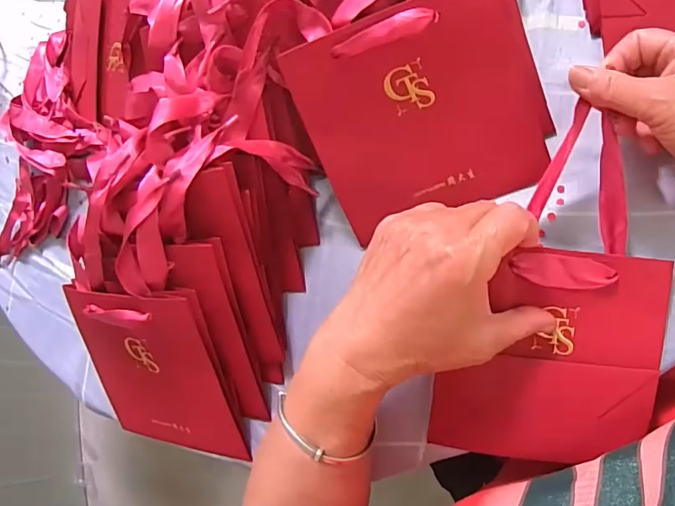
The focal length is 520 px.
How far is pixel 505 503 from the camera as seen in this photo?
10.13 inches

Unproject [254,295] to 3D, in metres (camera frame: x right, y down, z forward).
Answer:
(-0.054, 0.028, 0.333)

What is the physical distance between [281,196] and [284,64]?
8.7cm

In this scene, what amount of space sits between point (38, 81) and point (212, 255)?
0.384 m

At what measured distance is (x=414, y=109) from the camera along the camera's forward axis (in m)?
0.306

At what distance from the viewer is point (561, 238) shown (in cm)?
30.4

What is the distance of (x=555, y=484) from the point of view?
254 mm

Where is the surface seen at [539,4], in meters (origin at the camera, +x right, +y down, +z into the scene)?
(0.141, -0.183, 0.328)

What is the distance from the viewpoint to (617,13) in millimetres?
287

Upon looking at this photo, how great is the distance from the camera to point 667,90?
21.8 cm

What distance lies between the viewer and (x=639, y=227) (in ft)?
0.936

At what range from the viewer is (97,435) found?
1557 millimetres

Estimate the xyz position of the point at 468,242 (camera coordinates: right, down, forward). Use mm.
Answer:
(63, -5, 244)

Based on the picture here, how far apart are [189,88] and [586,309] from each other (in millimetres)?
290

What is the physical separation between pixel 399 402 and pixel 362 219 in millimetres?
121

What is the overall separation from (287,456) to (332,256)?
140 millimetres

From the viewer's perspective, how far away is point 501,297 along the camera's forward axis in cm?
29.7
